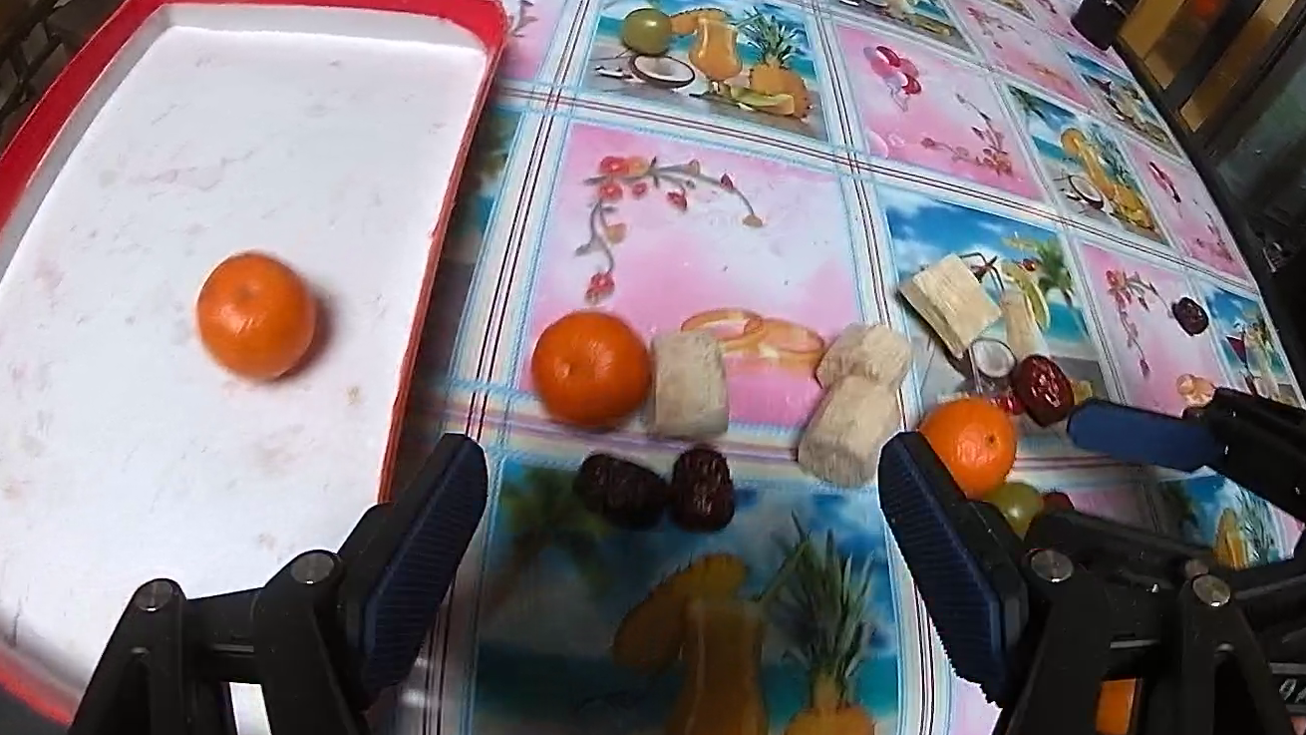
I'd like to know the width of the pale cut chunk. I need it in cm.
2 centimetres
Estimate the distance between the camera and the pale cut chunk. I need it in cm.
17 centimetres
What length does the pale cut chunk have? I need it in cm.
3 centimetres
